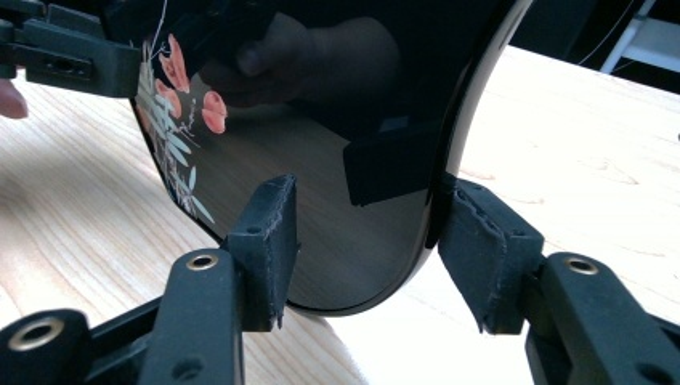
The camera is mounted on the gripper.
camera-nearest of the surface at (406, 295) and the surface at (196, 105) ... surface at (196, 105)
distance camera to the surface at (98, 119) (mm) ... 262
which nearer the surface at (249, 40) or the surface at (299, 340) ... surface at (249, 40)
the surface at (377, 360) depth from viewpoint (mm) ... 148
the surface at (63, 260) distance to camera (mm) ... 175
